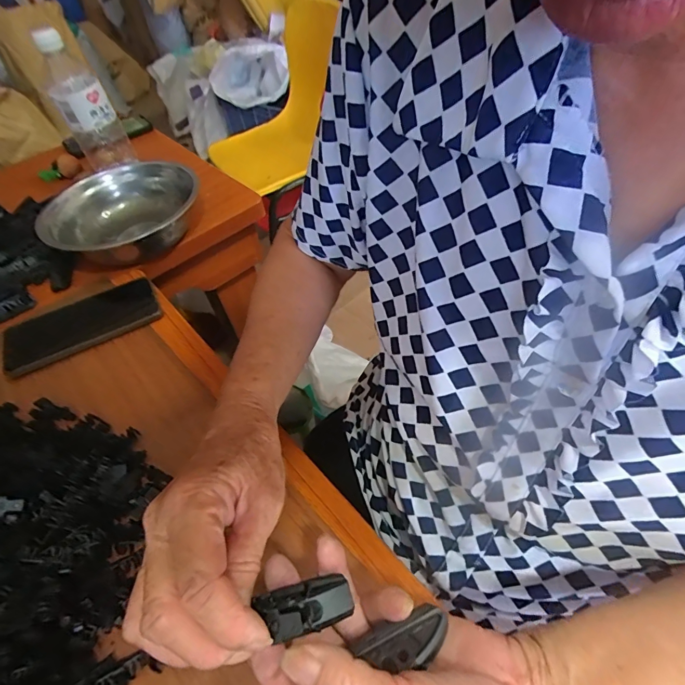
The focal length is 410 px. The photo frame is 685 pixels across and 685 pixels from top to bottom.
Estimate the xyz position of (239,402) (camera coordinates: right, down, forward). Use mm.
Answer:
(-66, 39, 263)

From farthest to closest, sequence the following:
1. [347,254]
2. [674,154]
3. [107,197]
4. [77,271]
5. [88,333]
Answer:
1. [107,197]
2. [77,271]
3. [88,333]
4. [347,254]
5. [674,154]

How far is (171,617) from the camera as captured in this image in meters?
0.170

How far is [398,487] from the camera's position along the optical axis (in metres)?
0.333

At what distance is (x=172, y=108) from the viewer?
232.9 cm

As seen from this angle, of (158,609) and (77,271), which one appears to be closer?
(158,609)

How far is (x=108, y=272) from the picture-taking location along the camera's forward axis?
52.0cm

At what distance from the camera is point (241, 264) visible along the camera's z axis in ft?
2.221

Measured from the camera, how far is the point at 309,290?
36.3 centimetres

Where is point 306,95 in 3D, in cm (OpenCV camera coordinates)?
(-10.6, -72.3, 118.9)

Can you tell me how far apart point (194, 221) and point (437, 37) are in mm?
475

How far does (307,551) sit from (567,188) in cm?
27.5

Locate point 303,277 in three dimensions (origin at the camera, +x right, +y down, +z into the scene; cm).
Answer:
(-3.5, -5.9, 36.4)

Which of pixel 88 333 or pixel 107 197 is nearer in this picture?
pixel 88 333

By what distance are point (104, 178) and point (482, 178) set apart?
23.33 inches

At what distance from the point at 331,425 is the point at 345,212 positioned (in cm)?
23.3

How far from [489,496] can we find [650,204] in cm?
19.0

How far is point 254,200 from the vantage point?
2.014 feet

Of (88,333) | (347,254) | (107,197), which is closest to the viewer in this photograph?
(347,254)

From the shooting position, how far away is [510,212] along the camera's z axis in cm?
19.8

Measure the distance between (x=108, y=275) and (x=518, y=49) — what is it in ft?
1.692

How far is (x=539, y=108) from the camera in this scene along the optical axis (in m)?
0.158

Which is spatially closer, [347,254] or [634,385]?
[634,385]
